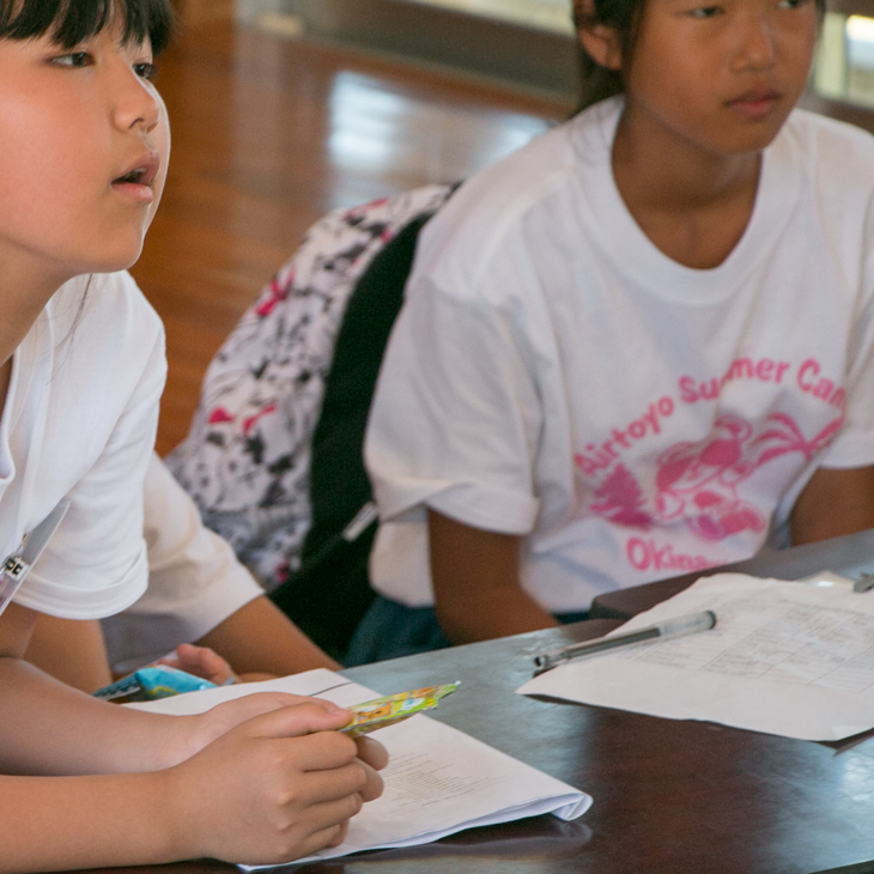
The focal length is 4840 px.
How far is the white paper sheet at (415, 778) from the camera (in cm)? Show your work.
Edge pixels: (131, 703), (589, 805)
Physical span across the line of sight ≈ 23.9 cm
Apparent span = sqrt((589 - 131)^2 + (805 - 703)^2) = 469 px
Depth = focal length * physical span / apparent span = 4840 * 23.9 / 469 = 246.6 cm
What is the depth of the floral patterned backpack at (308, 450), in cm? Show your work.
Edge pixels: (435, 183), (337, 658)
Physical span across the line of sight ≈ 32.2 cm
Apparent span = sqrt((435 - 337)^2 + (658 - 183)^2) = 485 px
Depth = focal length * physical span / apparent span = 4840 * 32.2 / 485 = 321.3 cm
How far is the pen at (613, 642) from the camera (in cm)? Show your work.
Edge pixels: (534, 663), (715, 617)
Physical span across the line of sight ≈ 10.1 cm
Apparent span = sqrt((715 - 534)^2 + (663 - 617)^2) = 187 px
Depth = focal length * physical span / apparent span = 4840 * 10.1 / 187 = 261.4 cm
